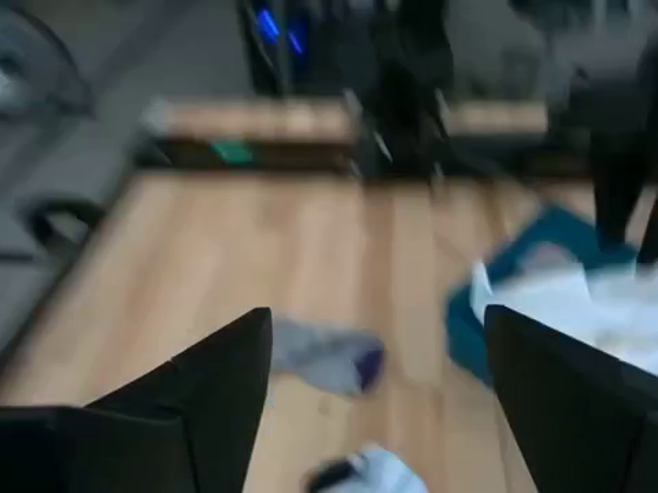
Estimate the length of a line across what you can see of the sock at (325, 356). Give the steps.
Actual size ≈ 5.7 cm
Endpoints: (320, 388), (330, 327)
Size in the image = √((330 - 320)² + (388 - 327)²) = 62 px
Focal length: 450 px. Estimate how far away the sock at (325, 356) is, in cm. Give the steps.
Depth = focal length · actual size / size in the image = 450 · 5.7 / 62 = 41.4 cm
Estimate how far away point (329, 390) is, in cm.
39.4
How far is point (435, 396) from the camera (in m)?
0.387
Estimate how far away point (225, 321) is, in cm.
45.1
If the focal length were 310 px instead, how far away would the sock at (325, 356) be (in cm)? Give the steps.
Depth = focal length · actual size / size in the image = 310 · 5.7 / 62 = 28.5 cm
